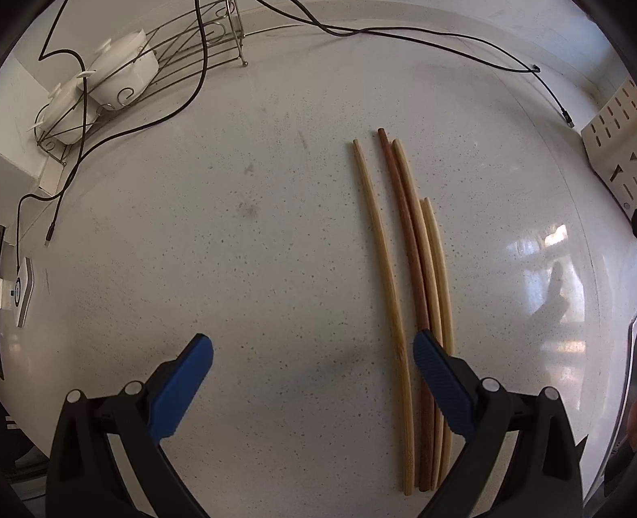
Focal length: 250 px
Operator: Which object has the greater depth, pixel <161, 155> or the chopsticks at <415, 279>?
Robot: pixel <161, 155>
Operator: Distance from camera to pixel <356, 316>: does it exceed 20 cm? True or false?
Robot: false
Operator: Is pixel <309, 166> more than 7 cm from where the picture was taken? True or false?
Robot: true
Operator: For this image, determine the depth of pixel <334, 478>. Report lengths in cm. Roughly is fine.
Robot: 11
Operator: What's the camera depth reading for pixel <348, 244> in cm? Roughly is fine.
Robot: 14
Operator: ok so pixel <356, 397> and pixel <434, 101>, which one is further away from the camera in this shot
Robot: pixel <434, 101>
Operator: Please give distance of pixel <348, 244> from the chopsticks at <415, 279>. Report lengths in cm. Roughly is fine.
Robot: 4
